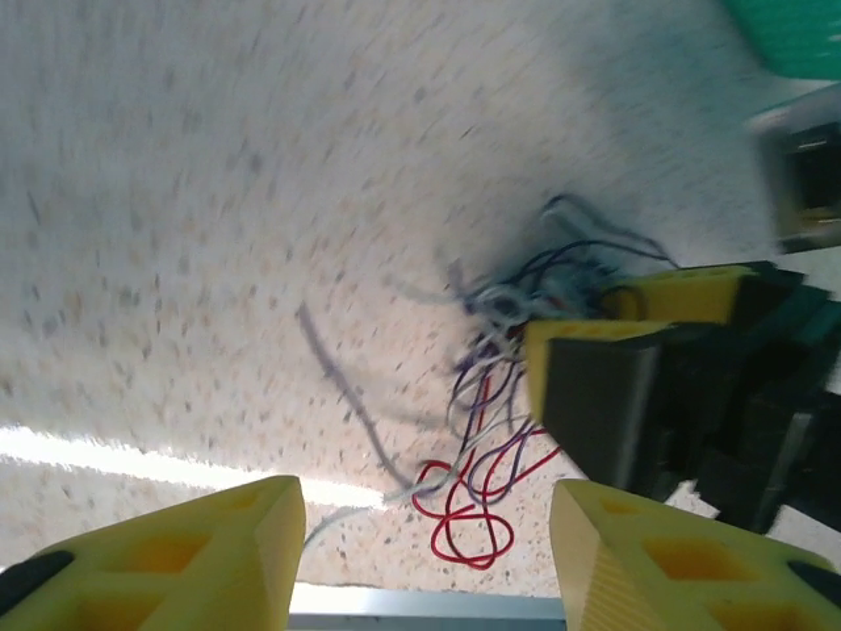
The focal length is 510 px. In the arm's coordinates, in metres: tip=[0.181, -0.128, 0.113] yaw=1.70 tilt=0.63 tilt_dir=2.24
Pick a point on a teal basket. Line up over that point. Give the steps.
Teal basket: at (795, 33)
Where the gripper would land: (273, 372)
Gap right in the image ≈ 0.261 m
Gap up in the image ≈ 0.148 m
Image right, in the arm's axes = (cos(yaw), sin(yaw)) = (cos(1.70), sin(1.70)) = (-0.129, 0.992)
Image up, in the arm's axes = (-sin(yaw), cos(yaw)) = (-0.992, -0.129)
Move = gap right · image right + gap up · image up = 0.261 · (-0.129, 0.992) + 0.148 · (-0.992, -0.129) = (-0.180, 0.240) m
New position = tip + move = (0.181, -0.128) + (-0.180, 0.240) = (0.001, 0.112) m
Distance to move = √((-0.180)² + 0.240²) = 0.300 m
Lined up before the move (within 0.02 m)? 0.300 ≥ 0.02, so no
